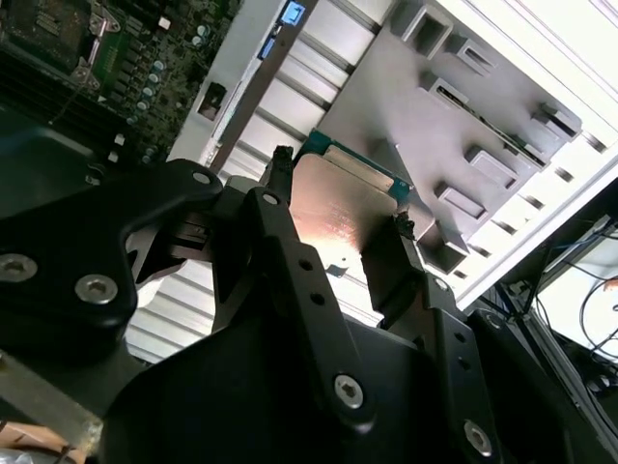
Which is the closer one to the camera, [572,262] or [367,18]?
[367,18]

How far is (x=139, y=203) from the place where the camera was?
0.282 feet

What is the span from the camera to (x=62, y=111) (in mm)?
350

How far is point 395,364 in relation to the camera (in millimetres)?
81

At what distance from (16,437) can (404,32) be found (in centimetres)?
114.2

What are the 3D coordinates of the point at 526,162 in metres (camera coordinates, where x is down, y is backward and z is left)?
(-0.065, -0.366, -0.211)

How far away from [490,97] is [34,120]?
43.1 cm

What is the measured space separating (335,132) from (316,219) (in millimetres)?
249

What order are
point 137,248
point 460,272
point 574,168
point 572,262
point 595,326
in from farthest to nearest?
point 595,326 → point 572,262 → point 460,272 → point 574,168 → point 137,248

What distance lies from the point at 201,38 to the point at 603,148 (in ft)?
1.338

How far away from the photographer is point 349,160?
5.41 inches

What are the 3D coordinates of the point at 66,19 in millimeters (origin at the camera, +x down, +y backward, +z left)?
(-174, -314, 200)

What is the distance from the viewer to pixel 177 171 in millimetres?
103

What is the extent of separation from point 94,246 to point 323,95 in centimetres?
32.8

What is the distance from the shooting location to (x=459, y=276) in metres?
0.484

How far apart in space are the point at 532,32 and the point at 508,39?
2.1cm

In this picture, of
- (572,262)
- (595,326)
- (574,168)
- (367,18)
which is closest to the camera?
(367,18)

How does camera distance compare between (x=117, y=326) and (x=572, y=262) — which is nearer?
(x=117, y=326)

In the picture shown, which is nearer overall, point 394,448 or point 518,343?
point 394,448

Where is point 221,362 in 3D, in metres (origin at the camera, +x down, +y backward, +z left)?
(0.022, -0.065, 0.015)

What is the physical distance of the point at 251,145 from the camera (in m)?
0.394

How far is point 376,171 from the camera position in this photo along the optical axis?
14.0cm

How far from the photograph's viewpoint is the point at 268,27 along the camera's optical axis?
0.608 ft
